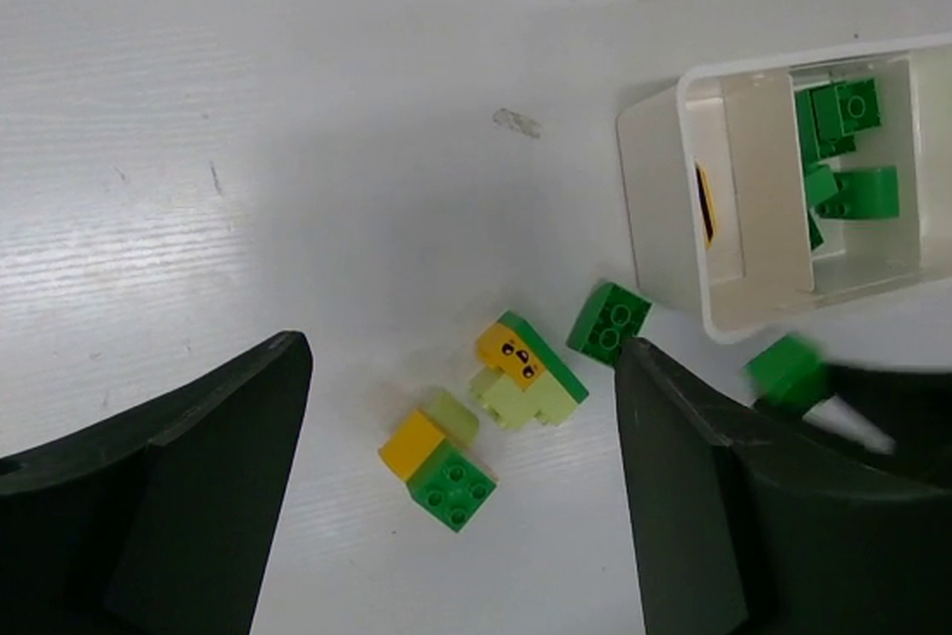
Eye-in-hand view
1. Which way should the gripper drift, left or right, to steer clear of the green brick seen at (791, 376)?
Left.
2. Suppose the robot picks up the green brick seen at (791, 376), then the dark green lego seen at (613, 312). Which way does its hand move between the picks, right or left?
Left.
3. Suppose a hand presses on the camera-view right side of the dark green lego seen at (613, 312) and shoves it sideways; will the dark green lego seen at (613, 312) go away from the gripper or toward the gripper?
Toward the gripper.
